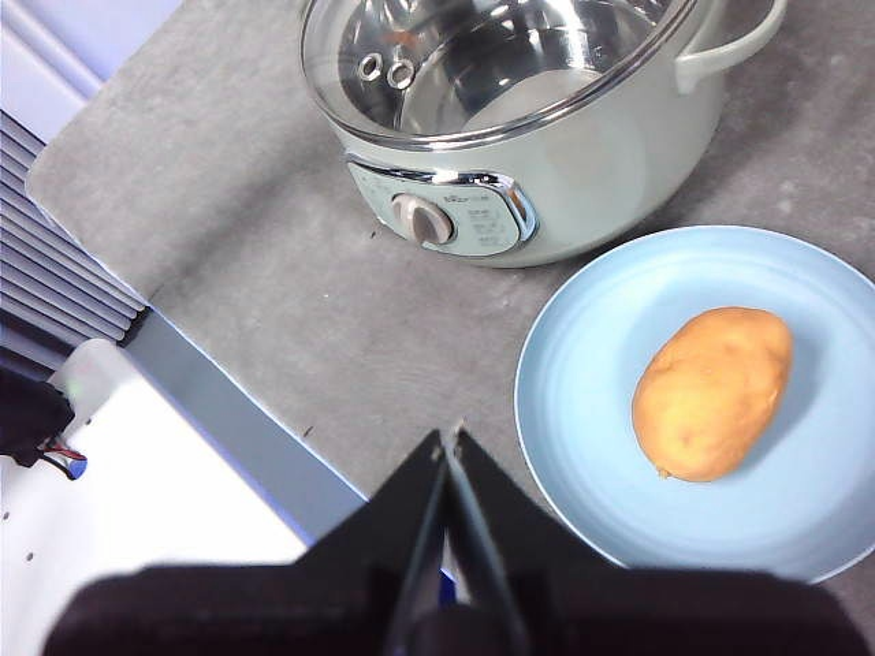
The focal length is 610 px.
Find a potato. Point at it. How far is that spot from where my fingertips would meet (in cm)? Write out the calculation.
Where the fingertips would meet: at (448, 445), depth: about 13.4 cm
Potato: at (708, 392), depth: about 28.5 cm
Forward = object depth - fingertip depth = 28.5 - 13.4 = 15.1 cm
Right of the fingertips: about 12.0 cm
Down from the fingertips: about 0.5 cm
Straight-line distance = sqrt(forward^2 + right^2 + down^2) = sqrt(15.1^2 + 12.0^2 + 0.5^2) = 19.3 cm
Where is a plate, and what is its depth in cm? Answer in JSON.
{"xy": [790, 515], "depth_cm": 30.2}
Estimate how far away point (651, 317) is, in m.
0.371
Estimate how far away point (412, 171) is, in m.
0.330
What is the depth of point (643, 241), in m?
0.370
